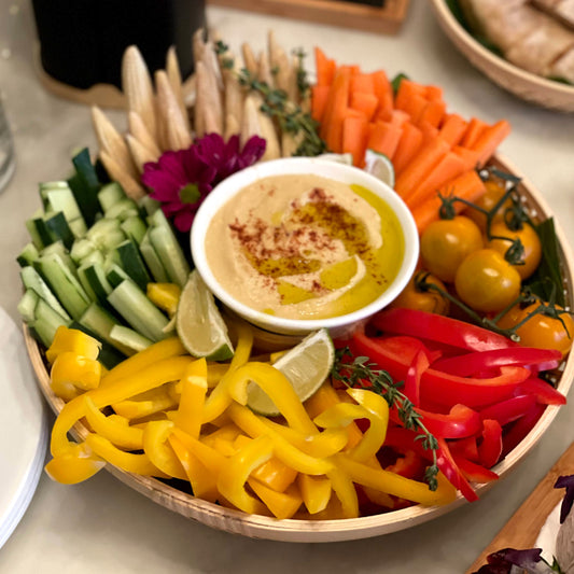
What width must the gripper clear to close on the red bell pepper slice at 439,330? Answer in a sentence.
I'd say 1.5 cm.
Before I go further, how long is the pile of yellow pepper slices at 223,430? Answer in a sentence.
I'd say 21.5 cm.
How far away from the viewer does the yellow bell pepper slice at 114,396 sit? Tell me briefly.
58.1 cm from the camera.
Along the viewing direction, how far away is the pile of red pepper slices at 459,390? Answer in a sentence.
Its depth is about 58.8 cm.
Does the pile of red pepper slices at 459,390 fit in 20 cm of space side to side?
Yes.
